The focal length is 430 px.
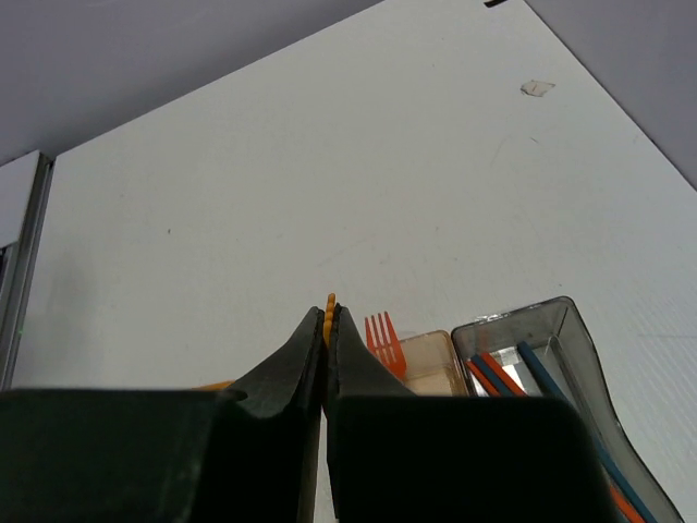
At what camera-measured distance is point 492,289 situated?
35.4 cm

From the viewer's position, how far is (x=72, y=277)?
0.527 m

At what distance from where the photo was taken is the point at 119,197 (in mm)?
571

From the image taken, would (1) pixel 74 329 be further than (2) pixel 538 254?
Yes

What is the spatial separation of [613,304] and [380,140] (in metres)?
0.280

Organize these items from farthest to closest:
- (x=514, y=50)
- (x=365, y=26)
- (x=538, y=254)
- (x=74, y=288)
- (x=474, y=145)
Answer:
(x=365, y=26)
(x=74, y=288)
(x=514, y=50)
(x=474, y=145)
(x=538, y=254)

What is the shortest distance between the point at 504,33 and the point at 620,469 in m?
0.456

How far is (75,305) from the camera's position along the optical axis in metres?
0.502

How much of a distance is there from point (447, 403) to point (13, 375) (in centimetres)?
60.5

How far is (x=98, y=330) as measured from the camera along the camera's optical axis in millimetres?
472

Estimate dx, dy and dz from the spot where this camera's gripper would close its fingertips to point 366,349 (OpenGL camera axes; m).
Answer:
(0.010, -0.003, 0.048)

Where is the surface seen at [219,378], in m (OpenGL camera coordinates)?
(-0.121, -0.103, -0.397)

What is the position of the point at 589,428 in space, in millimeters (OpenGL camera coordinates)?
(151, -101, -264)

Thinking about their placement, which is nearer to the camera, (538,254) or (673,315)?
(673,315)

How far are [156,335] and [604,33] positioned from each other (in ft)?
1.718

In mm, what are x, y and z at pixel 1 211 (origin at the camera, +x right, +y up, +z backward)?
(-526, 85, -638)

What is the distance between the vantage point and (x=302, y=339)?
0.109 m

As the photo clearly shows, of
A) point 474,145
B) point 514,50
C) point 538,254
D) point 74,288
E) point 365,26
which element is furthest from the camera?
point 365,26

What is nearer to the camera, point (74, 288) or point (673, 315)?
point (673, 315)

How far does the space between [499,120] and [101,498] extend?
1.531 ft

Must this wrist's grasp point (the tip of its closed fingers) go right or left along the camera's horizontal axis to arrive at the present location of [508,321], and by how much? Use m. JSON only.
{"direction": "right", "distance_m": 0.112}

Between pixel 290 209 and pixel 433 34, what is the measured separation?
0.941 ft

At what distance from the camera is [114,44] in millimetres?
597

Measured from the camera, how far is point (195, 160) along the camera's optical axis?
0.555 metres

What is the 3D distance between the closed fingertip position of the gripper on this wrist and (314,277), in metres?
0.267

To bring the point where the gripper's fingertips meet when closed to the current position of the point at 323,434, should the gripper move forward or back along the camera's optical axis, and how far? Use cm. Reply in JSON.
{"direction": "back", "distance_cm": 10.3}

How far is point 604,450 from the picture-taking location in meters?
0.248
